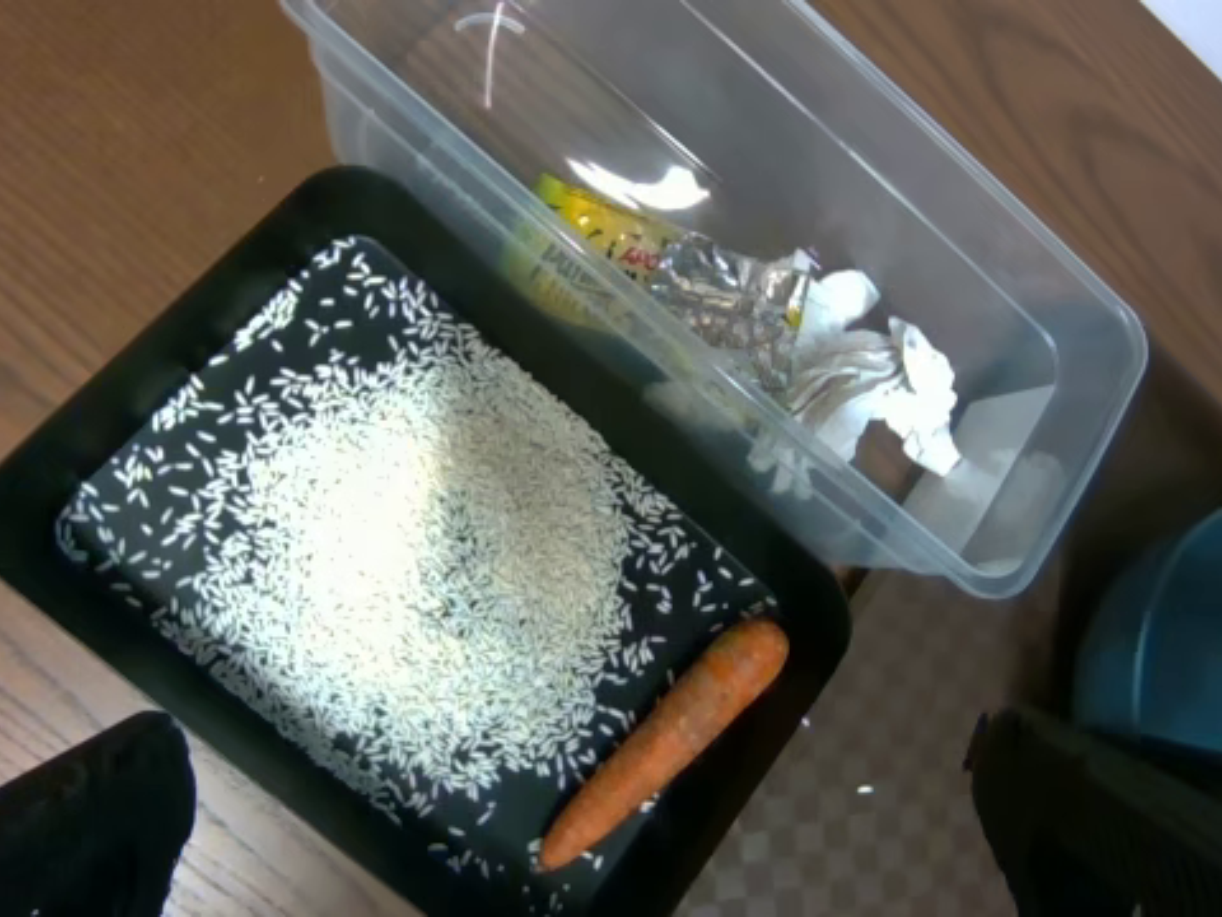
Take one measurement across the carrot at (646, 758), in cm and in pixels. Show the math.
True size ≈ 12.8 cm
Endpoints: (539, 866), (777, 628)
Apparent size = √((777 − 539)² + (866 − 628)²) = 337 px
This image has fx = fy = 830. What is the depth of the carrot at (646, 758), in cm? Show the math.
Depth = focal length × true size / apparent size = 830 × 12.8 / 337 = 31.5 cm
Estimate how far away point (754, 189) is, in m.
0.376
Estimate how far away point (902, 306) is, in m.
0.375
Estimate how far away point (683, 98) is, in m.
0.362
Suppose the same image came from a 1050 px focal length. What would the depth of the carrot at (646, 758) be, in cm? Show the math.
Depth = focal length × true size / apparent size = 1050 × 12.8 / 337 = 39.9 cm
